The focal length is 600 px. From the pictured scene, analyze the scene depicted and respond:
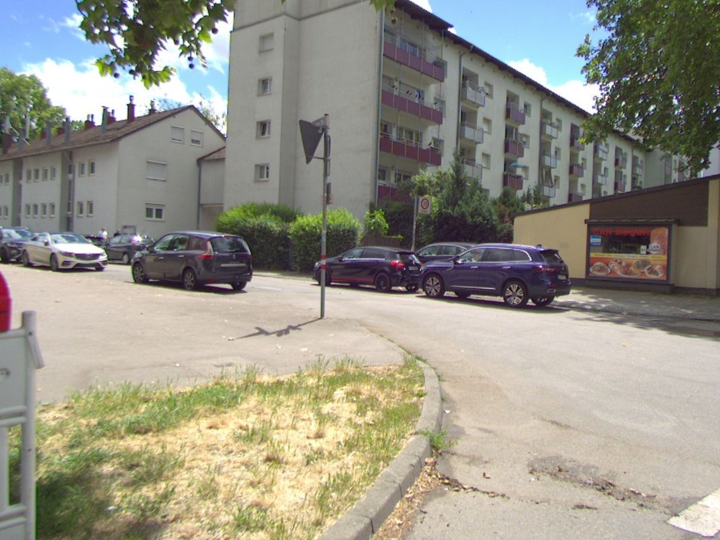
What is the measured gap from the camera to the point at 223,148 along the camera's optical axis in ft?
150

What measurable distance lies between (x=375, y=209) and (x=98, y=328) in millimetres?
26283

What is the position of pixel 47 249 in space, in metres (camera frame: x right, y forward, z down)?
(-11.76, 22.94, -0.77)

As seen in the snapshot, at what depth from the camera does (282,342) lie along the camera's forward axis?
28.4ft

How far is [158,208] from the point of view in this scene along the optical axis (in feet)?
141

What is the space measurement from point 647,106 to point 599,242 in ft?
17.7

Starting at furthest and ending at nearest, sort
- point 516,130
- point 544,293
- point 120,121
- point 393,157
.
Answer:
point 516,130 > point 120,121 > point 393,157 > point 544,293

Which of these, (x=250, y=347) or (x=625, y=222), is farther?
(x=625, y=222)

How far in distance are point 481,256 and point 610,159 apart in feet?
193

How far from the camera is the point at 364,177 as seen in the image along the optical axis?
1386 inches

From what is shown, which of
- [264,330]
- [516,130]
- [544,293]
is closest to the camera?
[264,330]

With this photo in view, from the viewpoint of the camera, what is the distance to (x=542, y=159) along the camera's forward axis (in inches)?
2188

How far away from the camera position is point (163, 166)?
42.9 metres

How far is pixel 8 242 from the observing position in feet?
85.8

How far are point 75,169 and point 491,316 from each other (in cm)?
3992

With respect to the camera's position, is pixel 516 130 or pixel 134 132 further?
pixel 516 130

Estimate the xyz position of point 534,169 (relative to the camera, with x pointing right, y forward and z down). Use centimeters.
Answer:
(1606, 5474, -888)

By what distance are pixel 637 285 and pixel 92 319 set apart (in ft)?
65.3

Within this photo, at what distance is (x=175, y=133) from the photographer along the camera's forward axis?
43.6 metres

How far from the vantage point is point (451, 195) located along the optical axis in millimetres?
28297

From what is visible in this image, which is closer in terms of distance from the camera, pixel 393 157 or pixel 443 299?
pixel 443 299

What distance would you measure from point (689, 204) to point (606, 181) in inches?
1983

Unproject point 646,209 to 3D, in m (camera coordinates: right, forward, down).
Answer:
(11.12, 23.13, -2.24)
